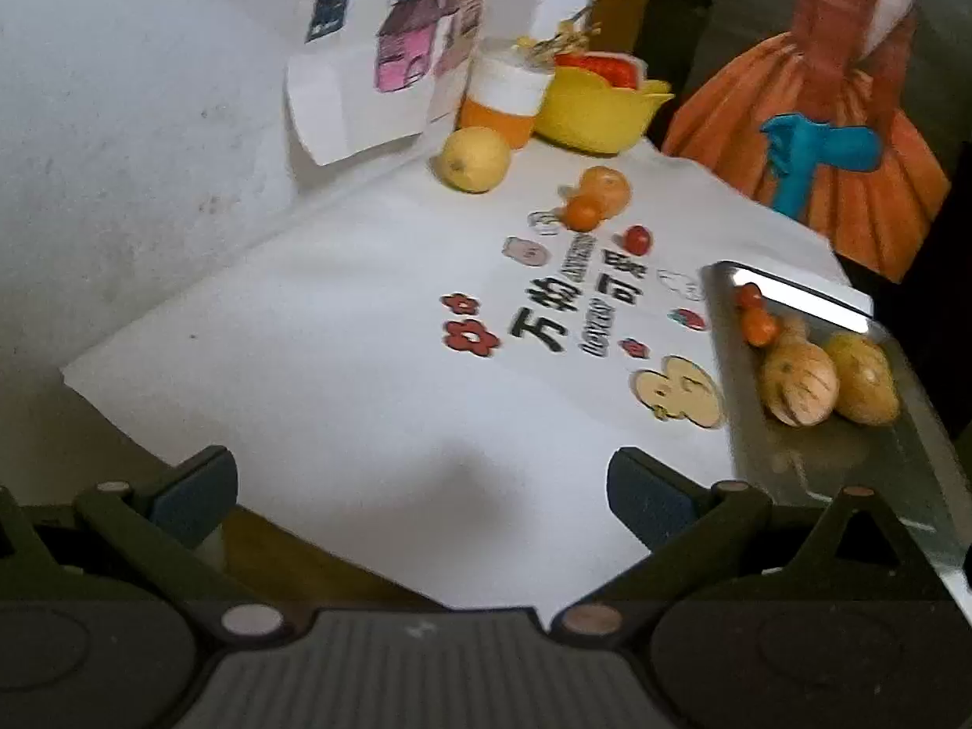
Query: I'm curious, is the tan round fruit @ (475, 158) wider than 3 centimetres? Reply YES or NO.
Result: YES
Query: In the photo, is the tan round fruit @ (475, 158) further right or further left than the red tomato @ (636, 239)?
Result: Left
Query: Express, in the camera's frame, the shift needed to bring the tan round fruit @ (475, 158) to the location of the orange fruit @ (601, 183): left/right, up/down, forward/back. In cm, please.
Result: 11.3 centimetres right / 1.0 centimetres down / 3.3 centimetres forward
